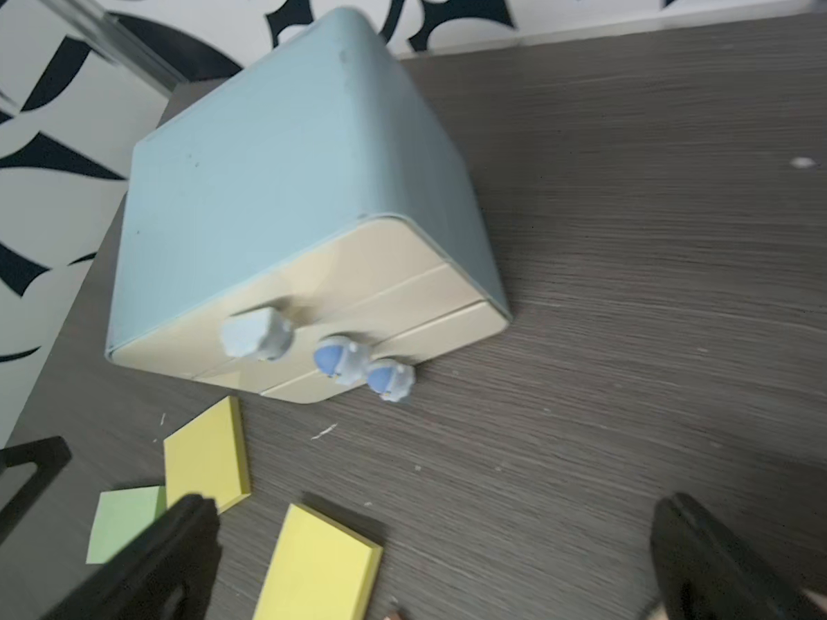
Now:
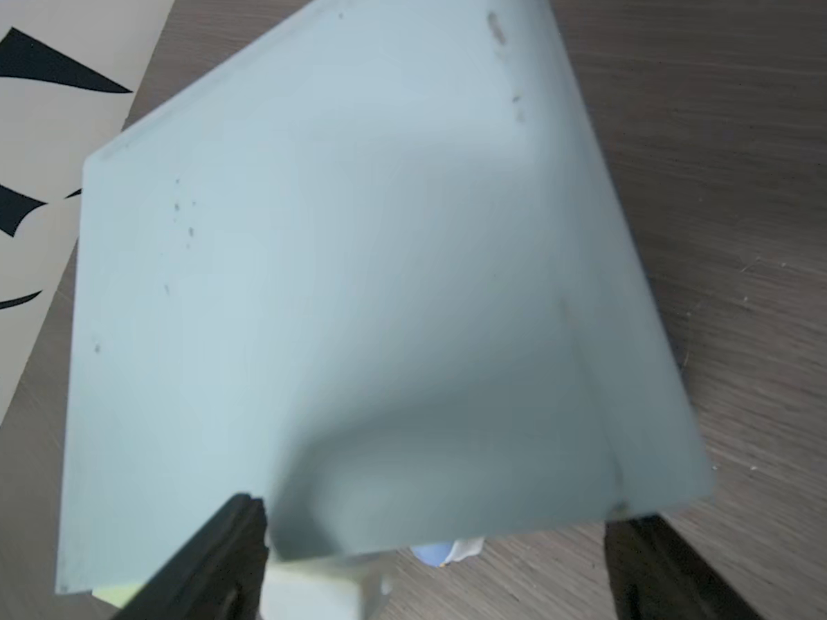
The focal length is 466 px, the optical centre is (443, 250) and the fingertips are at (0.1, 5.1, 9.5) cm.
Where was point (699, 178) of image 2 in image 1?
[516, 150]
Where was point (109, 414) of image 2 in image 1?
[151, 259]
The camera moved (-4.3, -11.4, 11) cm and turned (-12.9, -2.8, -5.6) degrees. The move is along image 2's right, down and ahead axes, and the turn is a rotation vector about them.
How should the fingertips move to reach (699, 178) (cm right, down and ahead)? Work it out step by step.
Same point in image 1: (516, 150)
Lens distortion: small
Without the rotation = (516, 150) rotated by (12.9, 2.8, 5.6) degrees = (562, 41)
Parallax in x = 562 − 699 = -137 px
Pixels from centre = 562 − 443 = 119 px
Depth = (focal length × move right − pixels from centre × move ahead) ÷ parallax = (466 × (-4.3) − 119 × 11) ÷ (-137) = (-2003.8 − 1309) ÷ (-137) = -3312.8 ÷ (-137) = 24.2 cm
Right of the camera ≈ 13.3 cm
Down from the camera ≈ -3.5 cm
From the fingertips = (right, down, depth) − fingertips = (13.3, -3.5, 24.2) − (0.1, 5.1, 9.5) = (13.2, -8.6, 14.7) cm
If I closed now, would that point be between the fingertips? no
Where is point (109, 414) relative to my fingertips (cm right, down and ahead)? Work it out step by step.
Same point in image 1: (151, 259)
Lens distortion: small
Without the rotation = (151, 259) rotated by (12.9, 2.8, 5.6) degrees = (180, 126)
Parallax in y = 126 − 414 = -288 px
Pixels from centre = 126 − 250 = -124 px
Depth = (focal length × move down − pixels from centre × move ahead) ÷ parallax = (466 × (-11.4) − (-124) × 11) ÷ (-288) = (-5312.4 − (-1364)) ÷ (-288) = -3948.4 ÷ (-288) = 13.7 cm
Right of the camera ≈ -9.8 cm
Down from the camera ≈ 4.5 cm
From the fingertips = (right, down, depth) − fingertips = (-9.8, 4.5, 13.7) − (0.1, 5.1, 9.5) = (-9.9, -0.6, 4.2) cm
If I closed now, would that point be between the fingertips? no
